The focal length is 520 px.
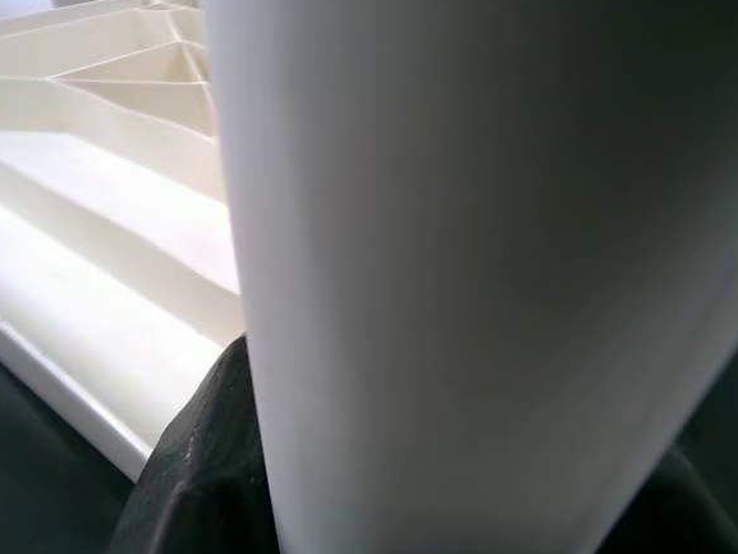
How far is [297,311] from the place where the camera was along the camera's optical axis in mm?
67

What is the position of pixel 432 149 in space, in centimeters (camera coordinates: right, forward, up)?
(0.6, 5.1, 1.3)

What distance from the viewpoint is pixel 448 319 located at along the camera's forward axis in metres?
0.054

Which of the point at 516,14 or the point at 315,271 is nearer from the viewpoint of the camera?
the point at 516,14

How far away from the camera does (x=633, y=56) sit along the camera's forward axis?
4.4cm

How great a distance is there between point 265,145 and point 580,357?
1.74 inches

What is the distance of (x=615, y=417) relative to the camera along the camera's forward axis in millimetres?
62

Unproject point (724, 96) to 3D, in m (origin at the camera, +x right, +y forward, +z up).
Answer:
(0.035, 0.051, 0.018)

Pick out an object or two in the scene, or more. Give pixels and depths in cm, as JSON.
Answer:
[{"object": "leg", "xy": [458, 266], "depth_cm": 5.2}]

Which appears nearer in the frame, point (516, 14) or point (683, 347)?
point (516, 14)

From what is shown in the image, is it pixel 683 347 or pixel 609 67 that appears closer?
pixel 609 67

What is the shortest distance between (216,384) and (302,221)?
0.082ft

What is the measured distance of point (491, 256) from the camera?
50 millimetres

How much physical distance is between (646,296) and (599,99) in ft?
0.073

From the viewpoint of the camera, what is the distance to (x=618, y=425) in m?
0.063

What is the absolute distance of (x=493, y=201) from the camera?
49 mm

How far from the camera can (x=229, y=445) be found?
60mm
